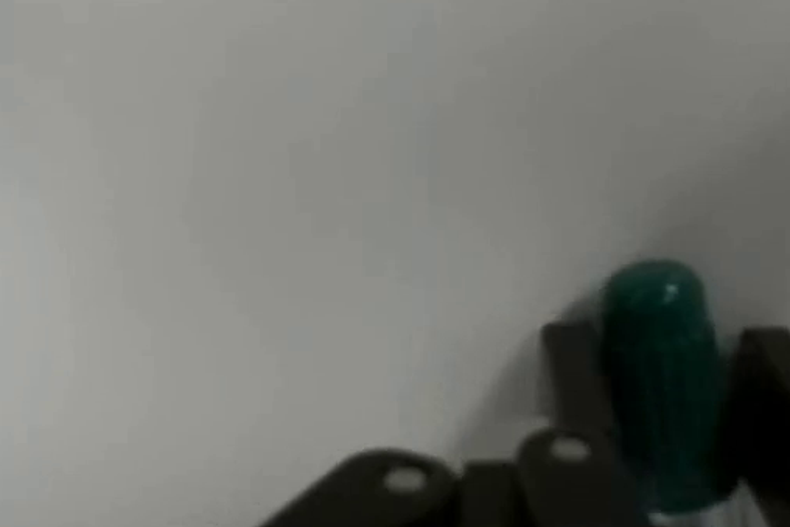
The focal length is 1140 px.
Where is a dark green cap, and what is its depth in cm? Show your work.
Position in the image: (658, 336)
Opposite edges: (641, 261), (694, 511)
Apparent size = √((694 - 641)² + (511 - 261)²) = 256 px
Real size ≈ 3.8 cm
Depth = focal length × real size / apparent size = 1140 × 3.8 / 256 = 16.9 cm
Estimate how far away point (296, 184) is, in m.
0.167
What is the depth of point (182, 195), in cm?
16.8
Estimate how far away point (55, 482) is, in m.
0.182
